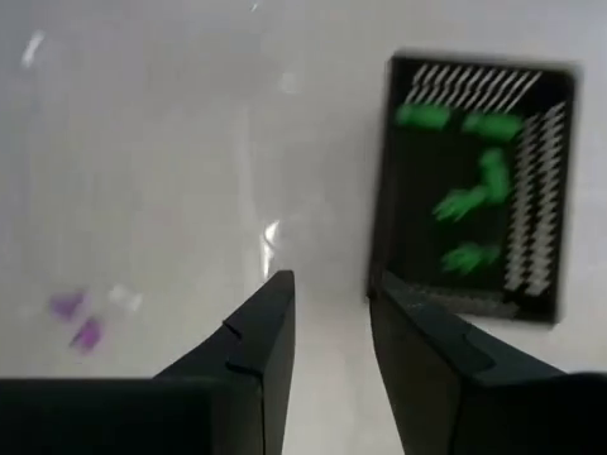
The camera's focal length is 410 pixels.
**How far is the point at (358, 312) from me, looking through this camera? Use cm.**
The z-distance from the camera to the point at (358, 312) is 29.6 centimetres.

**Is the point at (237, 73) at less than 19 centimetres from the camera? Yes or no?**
no

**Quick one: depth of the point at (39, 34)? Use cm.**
From where the picture was taken, the point at (39, 34) is about 32.3 centimetres away.

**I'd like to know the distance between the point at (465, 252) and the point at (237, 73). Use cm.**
In the real scene, the point at (465, 252) and the point at (237, 73) are separated by 21.1 centimetres, point to point.

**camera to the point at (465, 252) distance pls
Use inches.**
In this image, the depth of the point at (465, 252) is roughly 11.1 inches.

